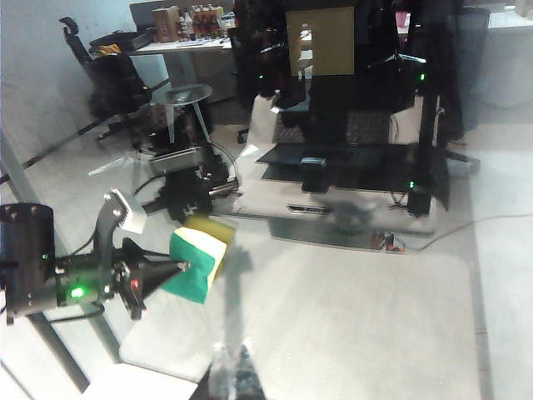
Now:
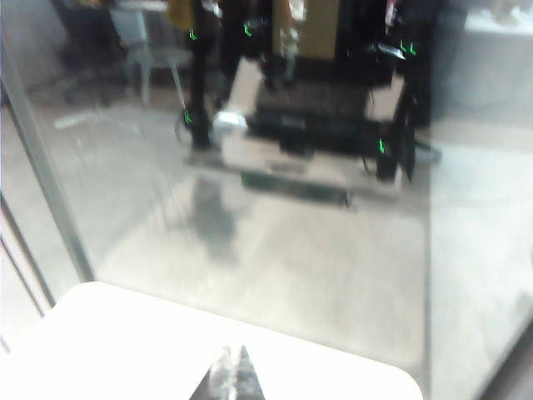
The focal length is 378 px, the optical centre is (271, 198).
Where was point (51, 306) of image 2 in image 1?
[80, 388]
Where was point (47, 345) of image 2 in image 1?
out of view
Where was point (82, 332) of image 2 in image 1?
out of view
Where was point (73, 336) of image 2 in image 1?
out of view
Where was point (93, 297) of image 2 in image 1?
[120, 378]
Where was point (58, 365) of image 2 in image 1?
out of view
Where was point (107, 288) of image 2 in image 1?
[133, 367]
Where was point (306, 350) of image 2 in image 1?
out of view
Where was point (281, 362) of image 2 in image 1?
out of view
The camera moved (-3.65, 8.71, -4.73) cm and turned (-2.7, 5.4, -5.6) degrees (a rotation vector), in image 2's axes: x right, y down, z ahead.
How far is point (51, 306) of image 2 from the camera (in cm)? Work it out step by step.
In image 1: (80, 388)
Lens distortion: small
With the camera's turn undone = (80, 388) rotated by (2.7, -5.4, 5.6) degrees = (20, 354)
Parallax in y = 354 - 306 = 48 px
Pixels from centre = 354 - 198 = 156 px
Depth = (focal length * move down - pixels from centre * move ahead) / parallax = (378 * 8.71 - 156 * (-4.73)) / 48 = (3292.38 - (-737.88)) / 48 = 4030.26 / 48 = 84.0 cm
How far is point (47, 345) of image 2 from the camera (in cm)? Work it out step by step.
In image 1: out of view, so can't triangulate
Depth ≈ 70.8 cm
